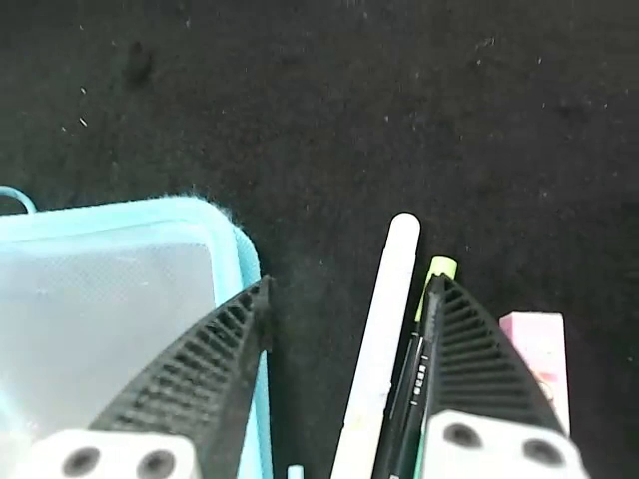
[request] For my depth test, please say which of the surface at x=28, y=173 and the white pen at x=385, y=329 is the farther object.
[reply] surface at x=28, y=173
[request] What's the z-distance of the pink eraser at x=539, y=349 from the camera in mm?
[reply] 140
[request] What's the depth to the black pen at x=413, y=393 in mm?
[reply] 153
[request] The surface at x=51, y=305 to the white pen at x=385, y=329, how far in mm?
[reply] 142
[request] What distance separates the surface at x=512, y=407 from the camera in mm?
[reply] 87
